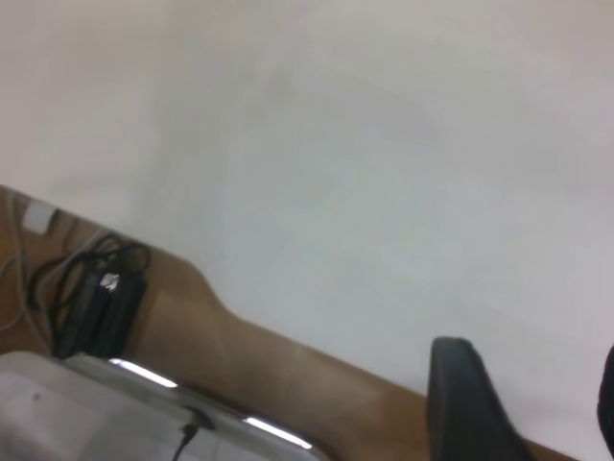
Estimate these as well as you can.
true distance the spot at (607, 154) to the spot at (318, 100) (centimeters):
22.2
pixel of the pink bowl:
No pink bowl in view.
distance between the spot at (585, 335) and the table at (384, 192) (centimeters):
17.4
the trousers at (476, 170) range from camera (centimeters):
No trousers in view.
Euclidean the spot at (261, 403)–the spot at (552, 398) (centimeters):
110.6
